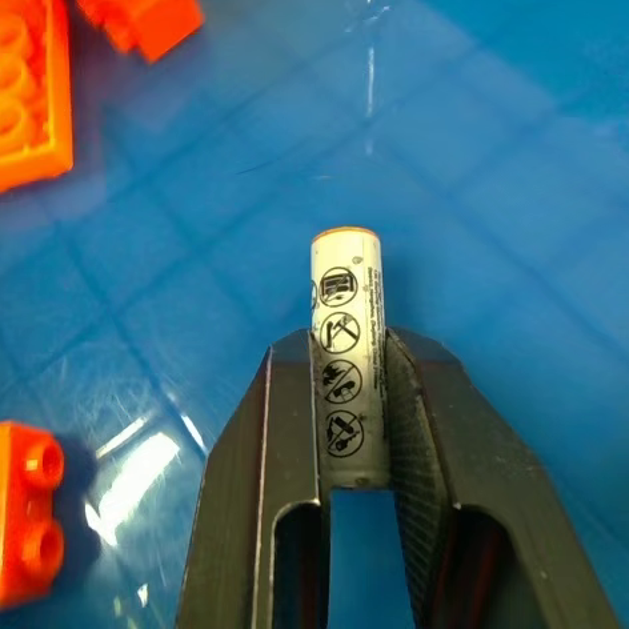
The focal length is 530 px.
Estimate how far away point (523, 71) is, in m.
0.132
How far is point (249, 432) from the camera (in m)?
0.070
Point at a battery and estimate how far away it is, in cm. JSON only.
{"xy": [347, 353], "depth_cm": 9.3}
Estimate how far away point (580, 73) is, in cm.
12.9
